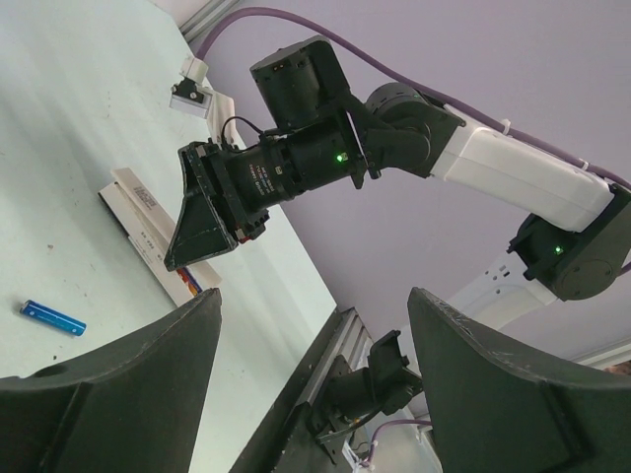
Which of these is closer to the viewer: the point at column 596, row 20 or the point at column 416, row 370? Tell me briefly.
The point at column 416, row 370, by the look of it.
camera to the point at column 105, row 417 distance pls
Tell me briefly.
I'd say 68 millimeters.
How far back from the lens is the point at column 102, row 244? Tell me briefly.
It's 354 millimeters away.
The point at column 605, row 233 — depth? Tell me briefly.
Looks like 365 millimeters.
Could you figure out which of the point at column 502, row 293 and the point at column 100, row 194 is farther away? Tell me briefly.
My answer is the point at column 502, row 293.
